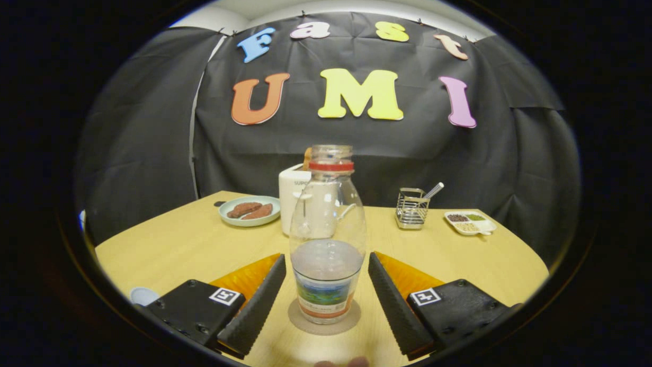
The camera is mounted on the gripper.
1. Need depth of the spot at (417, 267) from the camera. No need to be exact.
I'd say 25 cm.
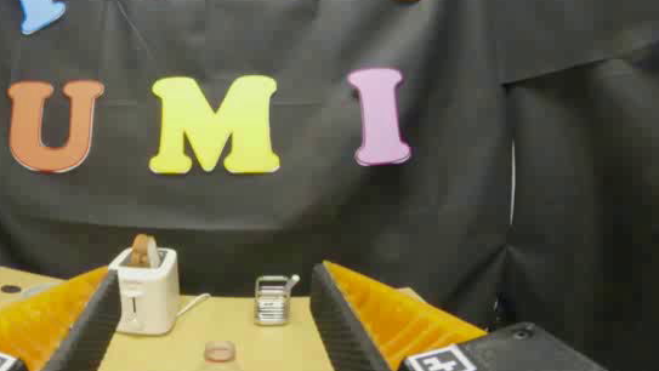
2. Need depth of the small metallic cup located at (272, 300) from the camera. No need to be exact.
I'd say 80 cm.
